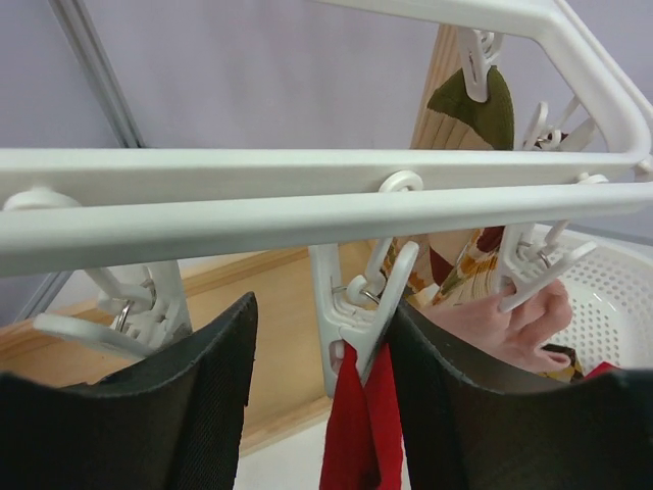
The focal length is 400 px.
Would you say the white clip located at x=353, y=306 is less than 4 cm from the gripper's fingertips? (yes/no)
yes
